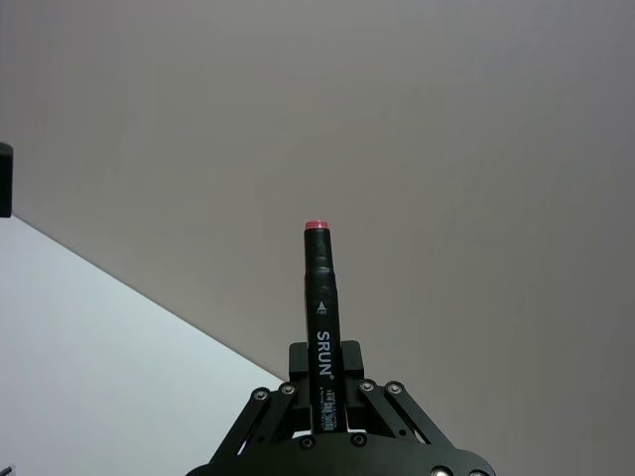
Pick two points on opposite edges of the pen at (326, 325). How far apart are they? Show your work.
Actual size ≈ 1.3 cm
Edge pixels: (307, 327), (339, 325)
Size in the image = √((339 - 307)² + (327 - 325)²) = 32 px
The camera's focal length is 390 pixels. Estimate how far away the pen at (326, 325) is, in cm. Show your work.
Distance from the camera = focal length · actual size / size in the image = 390 · 1.3 / 32 = 15.8 cm
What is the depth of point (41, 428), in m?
0.344
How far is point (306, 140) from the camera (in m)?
0.473
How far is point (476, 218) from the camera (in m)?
0.407
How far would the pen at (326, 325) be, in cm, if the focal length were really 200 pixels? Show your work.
Distance from the camera = focal length · actual size / size in the image = 200 · 1.3 / 32 = 8.1 cm
